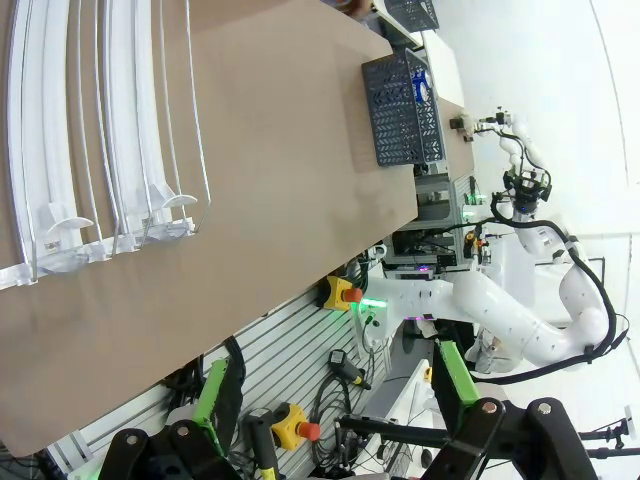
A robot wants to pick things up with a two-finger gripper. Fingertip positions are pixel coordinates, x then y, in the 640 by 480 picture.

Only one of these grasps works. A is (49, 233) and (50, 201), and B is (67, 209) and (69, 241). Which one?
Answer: B

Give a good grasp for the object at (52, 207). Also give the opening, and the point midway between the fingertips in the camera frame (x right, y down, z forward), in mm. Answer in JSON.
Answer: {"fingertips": [[60, 208], [73, 243]], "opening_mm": 34, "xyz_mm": [-238, -30, 270]}

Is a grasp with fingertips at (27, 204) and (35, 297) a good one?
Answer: Yes

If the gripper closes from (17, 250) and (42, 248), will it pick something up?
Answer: Yes

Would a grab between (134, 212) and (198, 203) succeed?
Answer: Yes

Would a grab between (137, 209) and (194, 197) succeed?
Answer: Yes

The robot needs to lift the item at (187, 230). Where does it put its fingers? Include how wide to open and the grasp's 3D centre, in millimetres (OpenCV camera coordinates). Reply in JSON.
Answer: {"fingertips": [[142, 211], [191, 206]], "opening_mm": 61, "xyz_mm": [-161, -51, 342]}

